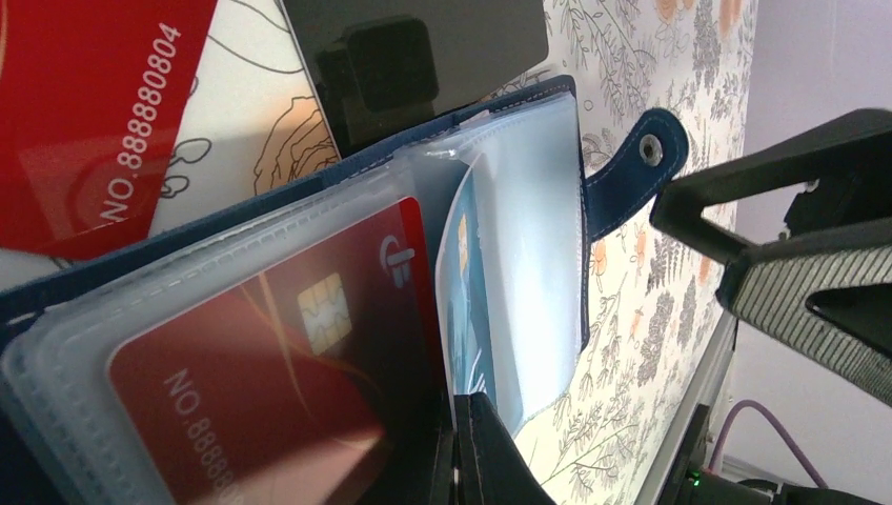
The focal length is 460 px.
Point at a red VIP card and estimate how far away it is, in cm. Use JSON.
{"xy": [270, 386], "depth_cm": 6.8}
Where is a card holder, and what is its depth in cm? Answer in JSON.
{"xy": [515, 146], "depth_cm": 11.2}
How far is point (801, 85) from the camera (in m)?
0.474
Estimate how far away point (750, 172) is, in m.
0.133
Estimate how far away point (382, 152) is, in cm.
8.9
